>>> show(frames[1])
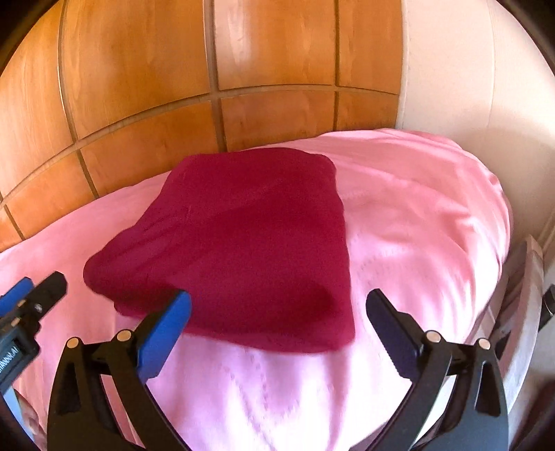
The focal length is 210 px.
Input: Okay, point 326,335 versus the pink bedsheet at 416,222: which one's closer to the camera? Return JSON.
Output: {"result": "point 326,335"}
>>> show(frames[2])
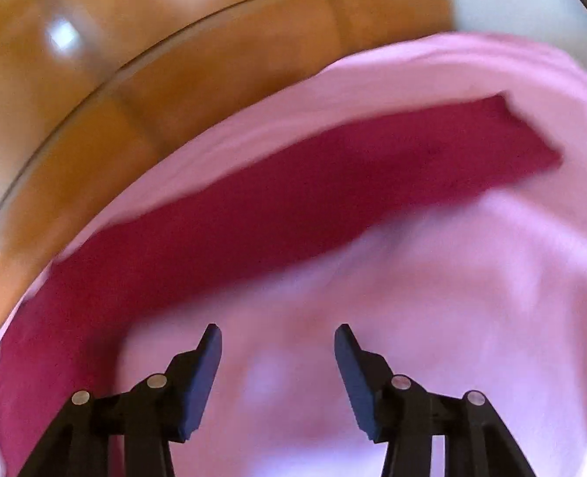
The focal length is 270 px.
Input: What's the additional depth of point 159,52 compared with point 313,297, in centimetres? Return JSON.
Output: {"result_cm": 10}
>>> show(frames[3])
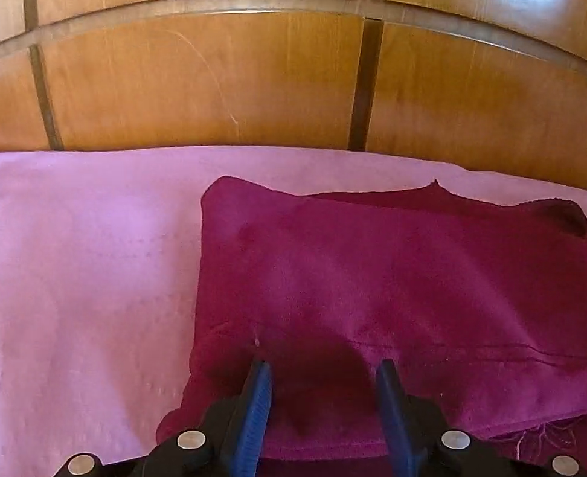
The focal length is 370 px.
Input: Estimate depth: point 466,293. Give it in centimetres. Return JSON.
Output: {"result_cm": 17}
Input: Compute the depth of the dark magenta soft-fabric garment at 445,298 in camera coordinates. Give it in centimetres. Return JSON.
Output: {"result_cm": 17}
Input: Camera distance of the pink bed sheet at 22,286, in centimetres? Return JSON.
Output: {"result_cm": 20}
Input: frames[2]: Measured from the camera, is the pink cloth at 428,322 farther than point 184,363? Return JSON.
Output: {"result": true}
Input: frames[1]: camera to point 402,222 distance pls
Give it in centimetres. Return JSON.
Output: {"result_cm": 25}
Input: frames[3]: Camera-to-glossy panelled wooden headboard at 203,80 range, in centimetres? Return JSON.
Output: {"result_cm": 37}
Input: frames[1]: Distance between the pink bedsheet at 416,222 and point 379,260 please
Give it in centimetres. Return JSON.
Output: {"result_cm": 10}
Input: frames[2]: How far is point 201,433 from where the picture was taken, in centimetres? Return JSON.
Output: {"result_cm": 12}
